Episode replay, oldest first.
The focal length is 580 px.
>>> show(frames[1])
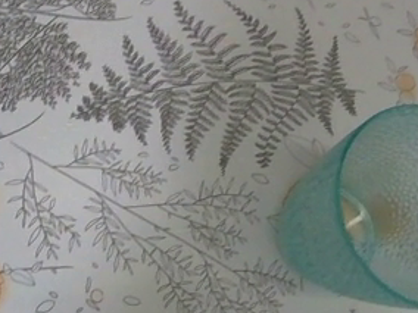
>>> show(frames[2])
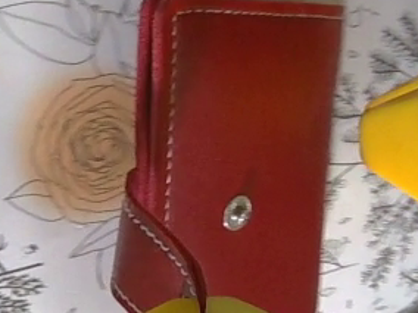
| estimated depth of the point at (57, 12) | 13.7 cm |
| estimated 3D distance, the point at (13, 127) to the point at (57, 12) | 3.0 cm |
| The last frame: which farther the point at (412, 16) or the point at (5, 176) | the point at (412, 16) |
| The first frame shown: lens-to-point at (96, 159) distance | 28.9 cm |
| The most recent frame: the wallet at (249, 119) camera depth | 14.1 cm |
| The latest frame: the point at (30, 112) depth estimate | 14.0 cm |
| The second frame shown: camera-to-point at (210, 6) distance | 12.4 cm |
